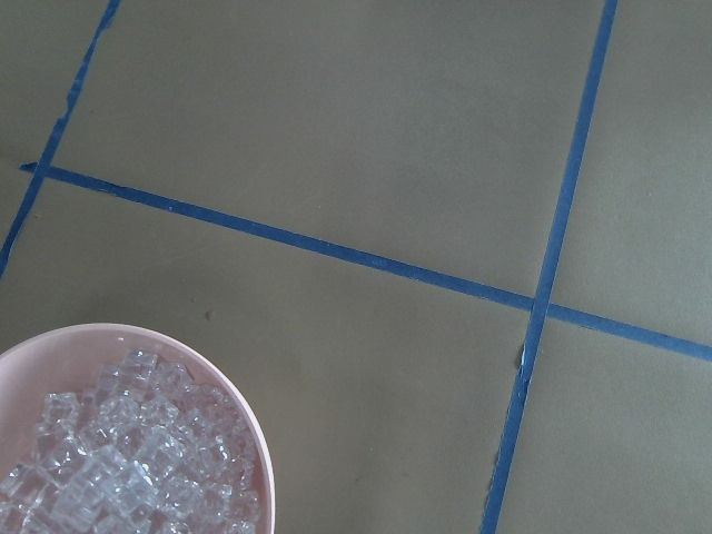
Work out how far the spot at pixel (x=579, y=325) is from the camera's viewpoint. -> The distance between the lens and the spot at pixel (x=579, y=325) is 370 mm.
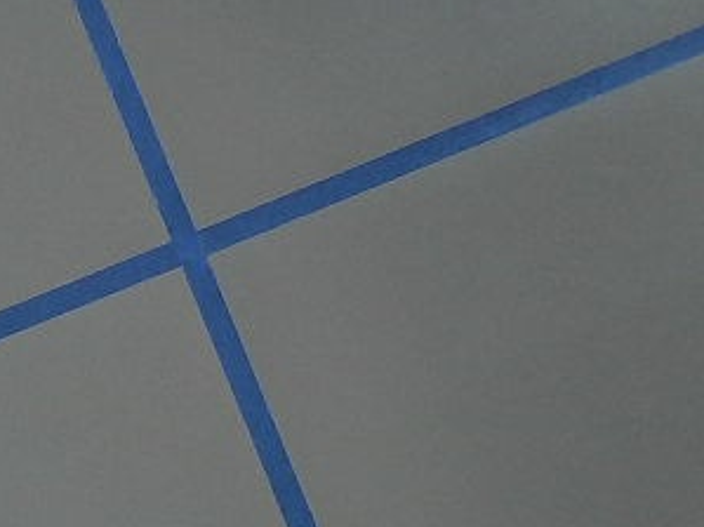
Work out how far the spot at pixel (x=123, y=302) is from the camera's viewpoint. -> The distance between the lens and the spot at pixel (x=123, y=302) is 401 mm.
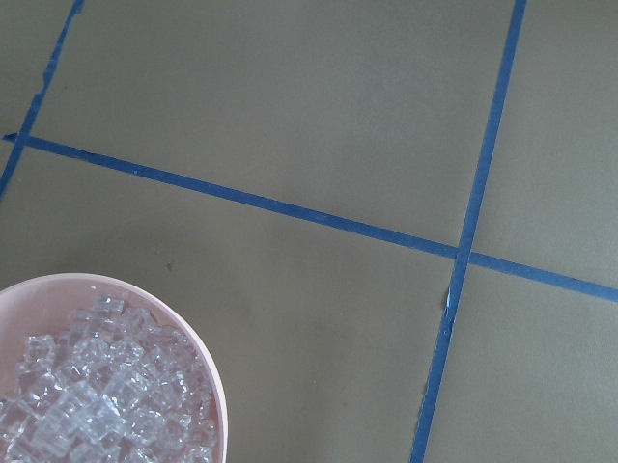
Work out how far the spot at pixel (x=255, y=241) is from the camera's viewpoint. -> The distance between the lens and the spot at pixel (x=255, y=241) is 378 mm.
